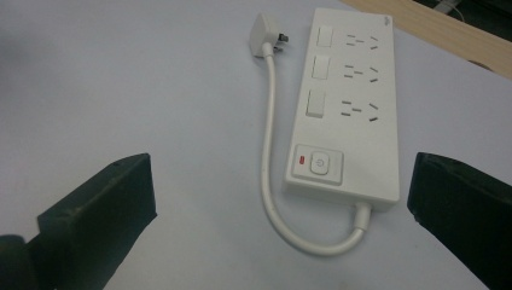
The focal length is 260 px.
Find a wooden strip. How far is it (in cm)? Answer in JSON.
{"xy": [486, 50], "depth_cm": 31.9}
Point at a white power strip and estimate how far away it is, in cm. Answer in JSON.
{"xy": [342, 168], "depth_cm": 20.1}
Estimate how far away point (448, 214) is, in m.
0.077
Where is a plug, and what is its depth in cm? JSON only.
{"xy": [266, 33], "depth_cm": 26.5}
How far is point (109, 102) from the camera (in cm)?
27.0
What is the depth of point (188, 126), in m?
0.253
